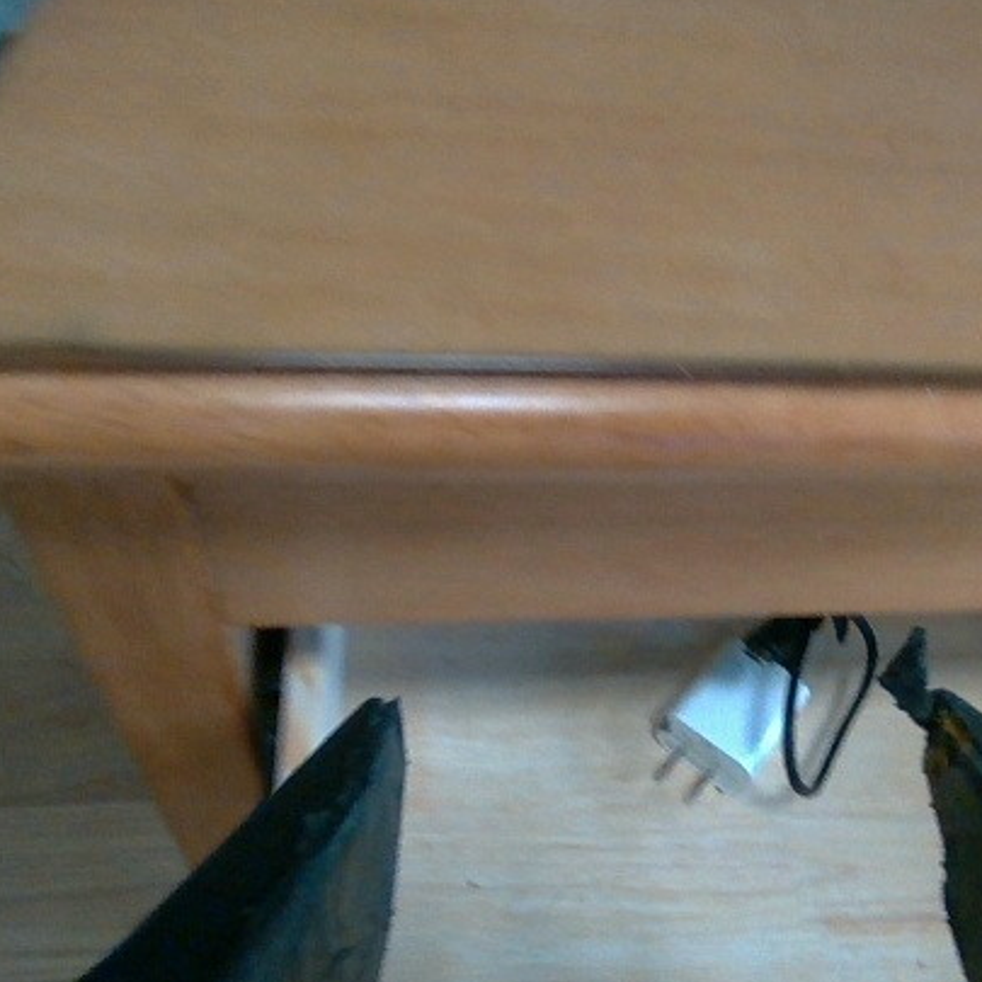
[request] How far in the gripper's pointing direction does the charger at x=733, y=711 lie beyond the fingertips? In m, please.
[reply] 0.201m.
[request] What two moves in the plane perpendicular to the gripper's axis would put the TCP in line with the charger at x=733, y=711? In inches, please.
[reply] 2.2in right and 6.4in down.
